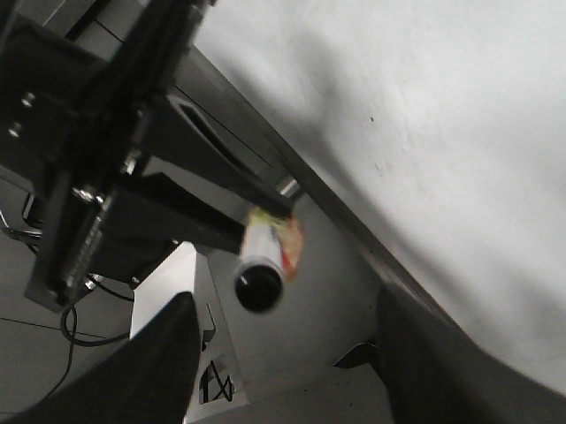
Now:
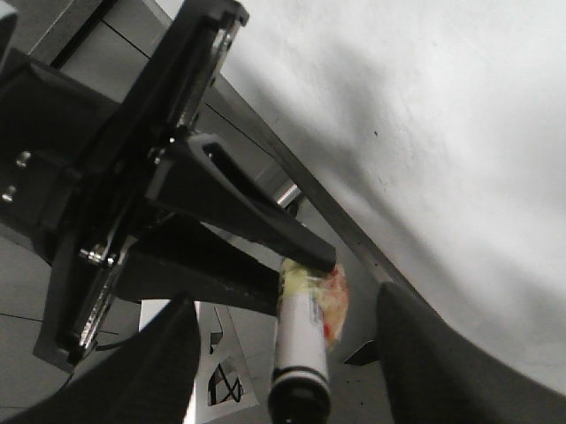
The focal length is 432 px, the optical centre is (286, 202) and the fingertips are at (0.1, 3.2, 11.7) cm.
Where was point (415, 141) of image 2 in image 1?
[410, 124]
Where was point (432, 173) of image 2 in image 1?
[427, 156]
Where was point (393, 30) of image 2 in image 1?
[389, 15]
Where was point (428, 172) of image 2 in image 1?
[423, 155]
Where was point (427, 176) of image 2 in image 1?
[422, 158]
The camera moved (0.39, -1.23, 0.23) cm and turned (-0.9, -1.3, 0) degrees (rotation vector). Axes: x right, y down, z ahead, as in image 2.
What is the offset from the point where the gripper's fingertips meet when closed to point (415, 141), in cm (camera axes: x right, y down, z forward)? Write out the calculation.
Match in image 1: (410, 124)
Lens distortion: small
Corrected for the turn = (410, 124) rotated by (0.9, 1.3, 0) degrees = (421, 116)
Parallax in y = 116 − 141 = -25 px
Pixels from centre = 116 − 202 = -86 px
Depth = (focal length × move down − pixels from centre × move ahead) / parallax = (432 × (-1.23) − (-86) × 0.23) / (-25) = (-531.36 − (-19.78)) / (-25) = -511.58 / (-25) = 20.5 cm
Right of the camera = (x − centre x) × depth / focal length = (415 − 286) × 20.5 / 432 = 6.1 cm
Down from the camera = (y − centre y) × depth / focal length = (141 − 202) × 20.5 / 432 = -2.9 cm
Offset = (right, down, depth) − fingertips = (6.1, -2.9, 20.5) − (0.1, 3.2, 11.7) = (6.0, -6.1, 8.8) cm
Would the fingertips close on that exact spot? no
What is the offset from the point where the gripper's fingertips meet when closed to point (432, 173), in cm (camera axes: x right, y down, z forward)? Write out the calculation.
Match in image 1: (427, 156)
Lens distortion: small
Corrected for the turn = (427, 156) rotated by (0.9, 1.3, 0) degrees = (438, 149)
Parallax in y = 149 − 173 = -24 px
Pixels from centre = 149 − 202 = -53 px
Depth = (focal length × move down − pixels from centre × move ahead) / parallax = (432 × (-1.23) − (-53) × 0.23) / (-24) = (-531.36 − (-12.19)) / (-24) = -519.17 / (-24) = 21.6 cm
Right of the camera = (x − centre x) × depth / focal length = (432 − 286) × 21.6 / 432 = 7.3 cm
Down from the camera = (y − centre y) × depth / focal length = (173 − 202) × 21.6 / 432 = -1.5 cm
Offset = (right, down, depth) − fingertips = (7.3, -1.5, 21.6) − (0.1, 3.2, 11.7) = (7.2, -4.7, 9.9) cm
Would the fingertips close on that exact spot? no
